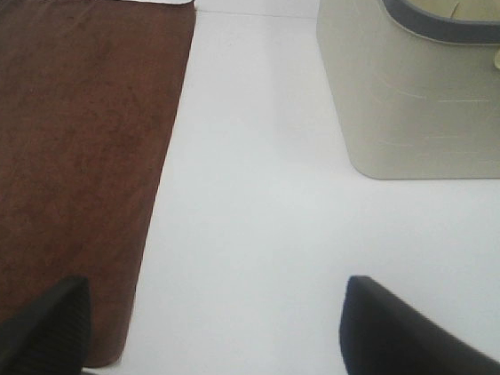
The axial distance from the jaws to the beige bin at (411,94) is 31 cm.
With respect to the gripper tips, the lateral displacement of the beige bin at (411,94) is 18 cm to the right.
To point straight at the beige bin at (411,94), the robot's hand shifts in its camera picture up.
